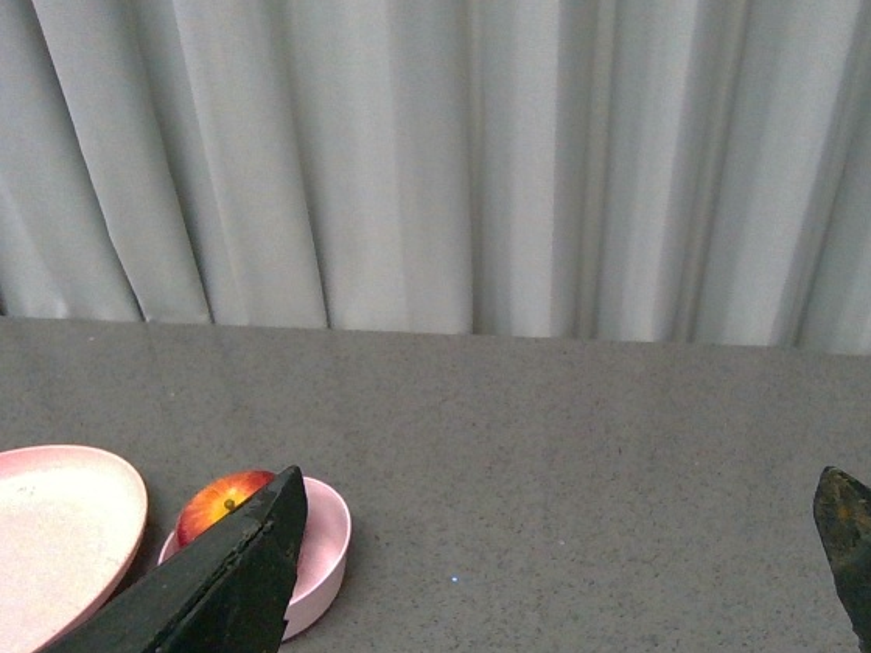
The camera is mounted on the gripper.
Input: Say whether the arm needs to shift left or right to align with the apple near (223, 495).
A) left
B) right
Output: A) left
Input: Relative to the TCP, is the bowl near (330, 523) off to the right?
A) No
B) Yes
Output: A) No
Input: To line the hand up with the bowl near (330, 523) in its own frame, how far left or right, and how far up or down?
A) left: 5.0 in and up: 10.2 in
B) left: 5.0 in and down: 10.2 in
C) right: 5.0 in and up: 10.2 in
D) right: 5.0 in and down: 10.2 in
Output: B) left: 5.0 in and down: 10.2 in
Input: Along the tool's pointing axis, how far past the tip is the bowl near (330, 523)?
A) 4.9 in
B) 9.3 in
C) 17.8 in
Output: B) 9.3 in
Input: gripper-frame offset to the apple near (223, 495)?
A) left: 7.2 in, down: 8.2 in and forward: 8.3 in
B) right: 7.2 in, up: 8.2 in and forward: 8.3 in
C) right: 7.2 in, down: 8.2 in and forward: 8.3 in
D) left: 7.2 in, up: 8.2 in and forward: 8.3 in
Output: A) left: 7.2 in, down: 8.2 in and forward: 8.3 in
